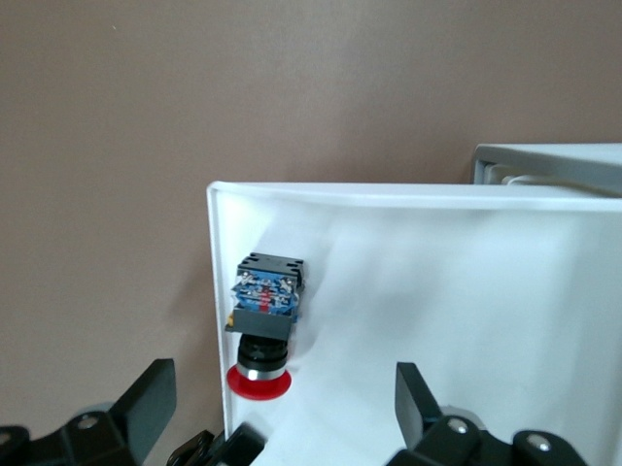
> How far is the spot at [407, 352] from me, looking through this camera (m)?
0.245
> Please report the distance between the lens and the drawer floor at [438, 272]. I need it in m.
0.220
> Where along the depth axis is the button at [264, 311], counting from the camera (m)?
0.201
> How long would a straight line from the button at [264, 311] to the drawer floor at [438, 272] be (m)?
0.103
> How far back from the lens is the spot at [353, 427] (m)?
0.272
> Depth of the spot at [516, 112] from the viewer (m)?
0.320
